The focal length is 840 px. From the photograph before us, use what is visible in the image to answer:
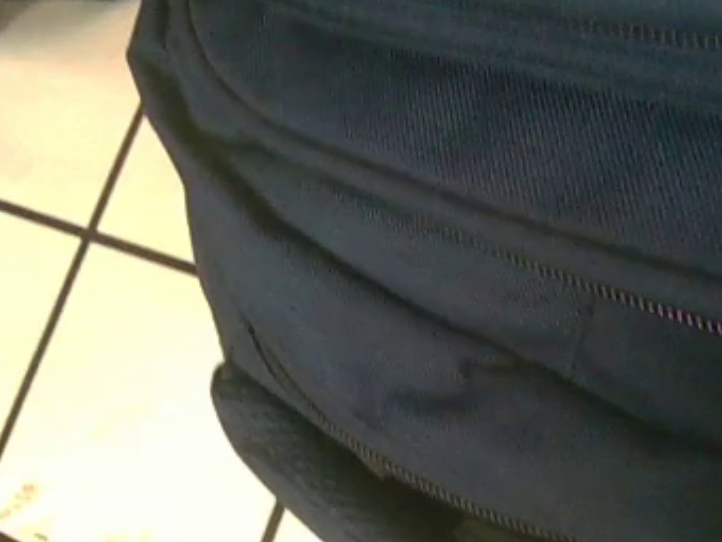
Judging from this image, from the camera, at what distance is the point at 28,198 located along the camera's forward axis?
0.992 feet

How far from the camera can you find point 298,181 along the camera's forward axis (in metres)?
0.159

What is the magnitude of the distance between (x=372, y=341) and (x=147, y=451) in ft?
0.414

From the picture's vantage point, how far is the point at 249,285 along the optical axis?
0.580 feet

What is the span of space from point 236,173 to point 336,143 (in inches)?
1.41

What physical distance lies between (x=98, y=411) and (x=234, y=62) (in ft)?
0.479

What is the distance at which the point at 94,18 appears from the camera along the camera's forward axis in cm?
31.6

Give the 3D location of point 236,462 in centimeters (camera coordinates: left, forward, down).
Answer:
(3.6, 24.6, 5.6)

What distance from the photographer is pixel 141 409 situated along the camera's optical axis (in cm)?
26.3

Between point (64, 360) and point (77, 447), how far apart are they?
29 millimetres

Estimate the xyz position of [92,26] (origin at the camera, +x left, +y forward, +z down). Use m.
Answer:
(0.093, 0.315, -0.085)

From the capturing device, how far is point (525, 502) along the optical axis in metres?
0.149

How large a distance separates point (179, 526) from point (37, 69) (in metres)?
0.173

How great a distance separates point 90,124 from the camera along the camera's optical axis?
303 millimetres

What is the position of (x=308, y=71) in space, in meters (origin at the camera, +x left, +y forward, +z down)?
(0.009, 0.151, -0.034)

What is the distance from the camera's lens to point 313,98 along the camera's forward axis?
15.0 cm

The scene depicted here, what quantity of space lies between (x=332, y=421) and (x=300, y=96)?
2.60 inches

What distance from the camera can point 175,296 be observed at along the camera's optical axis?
0.271m
